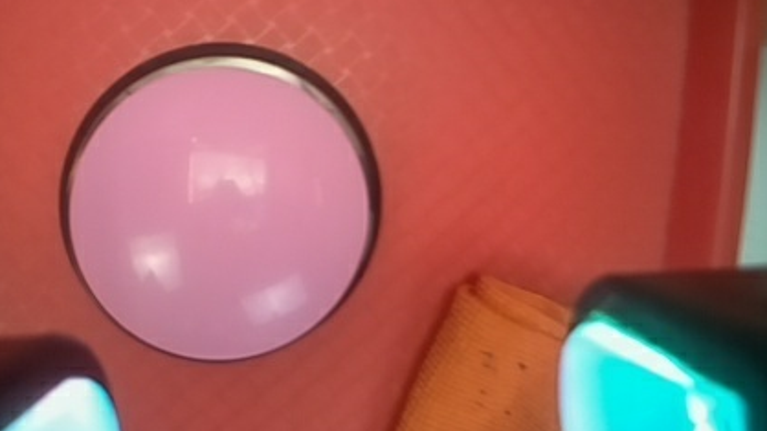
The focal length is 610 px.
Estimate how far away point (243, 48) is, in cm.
17.1
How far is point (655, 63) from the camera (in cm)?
20.6
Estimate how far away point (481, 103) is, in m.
0.195
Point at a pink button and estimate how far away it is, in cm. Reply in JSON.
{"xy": [219, 202], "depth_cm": 14.7}
